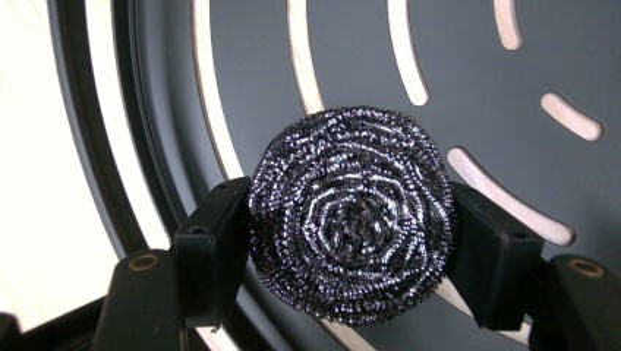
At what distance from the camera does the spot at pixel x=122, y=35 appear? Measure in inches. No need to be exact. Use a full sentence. The spot at pixel x=122, y=35 lies at roughly 5 in from the camera.
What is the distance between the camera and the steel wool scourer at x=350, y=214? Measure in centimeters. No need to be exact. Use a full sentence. Seen from the camera, the steel wool scourer at x=350, y=214 lies at a depth of 7 cm.
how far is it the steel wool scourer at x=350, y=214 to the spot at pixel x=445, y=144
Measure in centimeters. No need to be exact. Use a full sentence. The segment joining the steel wool scourer at x=350, y=214 and the spot at pixel x=445, y=144 has a length of 8 cm.
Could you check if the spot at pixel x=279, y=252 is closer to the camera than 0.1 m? Yes.
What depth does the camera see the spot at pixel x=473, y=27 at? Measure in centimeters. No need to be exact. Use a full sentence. The spot at pixel x=473, y=27 is at a depth of 12 cm.
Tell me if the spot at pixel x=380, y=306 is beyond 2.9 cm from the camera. Yes.
